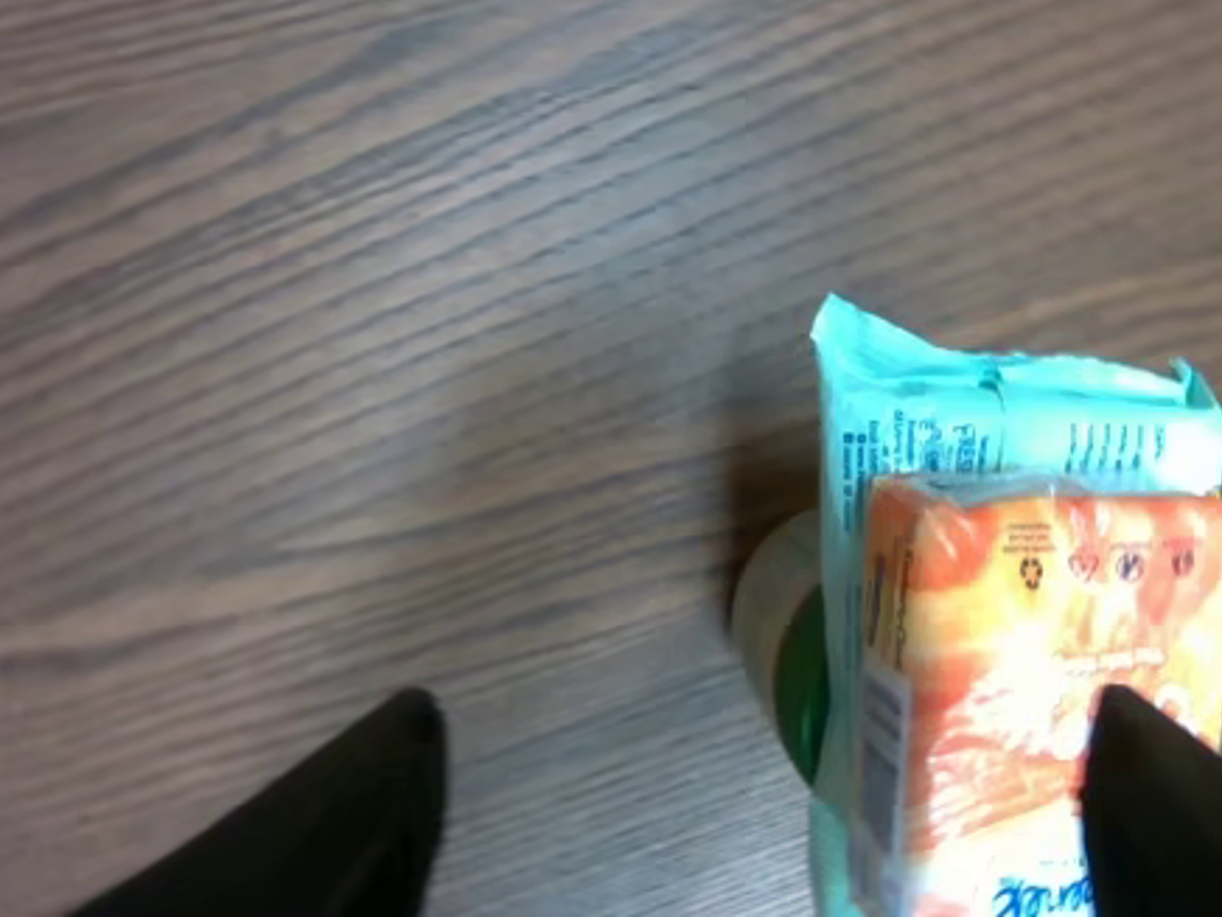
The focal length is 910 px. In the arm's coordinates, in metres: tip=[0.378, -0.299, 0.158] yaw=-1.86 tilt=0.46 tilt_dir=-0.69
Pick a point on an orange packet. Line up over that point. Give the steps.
Orange packet: at (1046, 593)
Where the gripper would land: (631, 517)
Offset right in the image ≈ 0.051 m
Offset up in the image ≈ 0.008 m (measured in the arm's xy plane; from this camera angle, the point appears below the landing spot)
Image right, in the arm's axes = (cos(yaw), sin(yaw)) = (cos(-1.86), sin(-1.86)) = (-0.285, -0.958)
Image up, in the arm's axes = (-sin(yaw), cos(yaw)) = (0.958, -0.285)
Move = offset right · image right + offset up · image up = 0.051 · (-0.285, -0.958) + 0.008 · (0.958, -0.285) = (-0.007, -0.051) m
Target = tip + move = (0.378, -0.299) + (-0.007, -0.051) = (0.371, -0.350) m
Distance to move = √((-0.007)² + (-0.051)²) = 0.051 m
Lined up before the move (within 0.02 m)? 0.051 ≥ 0.02, so no
